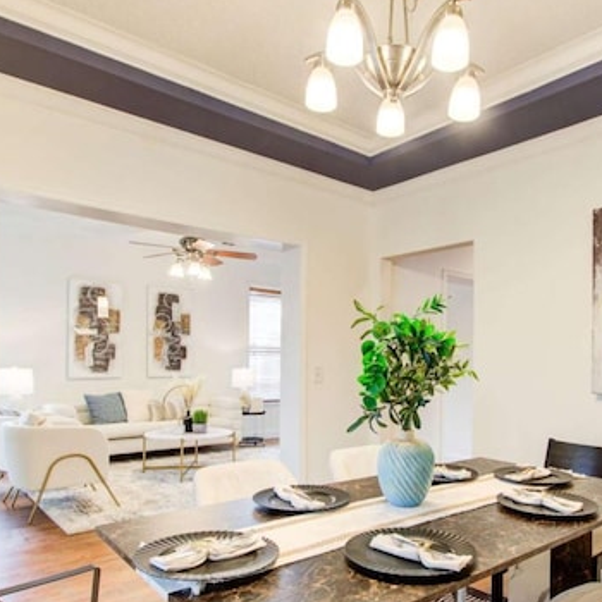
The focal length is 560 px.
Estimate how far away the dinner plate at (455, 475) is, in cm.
234.4
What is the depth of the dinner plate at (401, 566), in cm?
136.4
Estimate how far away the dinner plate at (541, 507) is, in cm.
179.5
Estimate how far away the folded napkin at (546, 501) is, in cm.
184.7
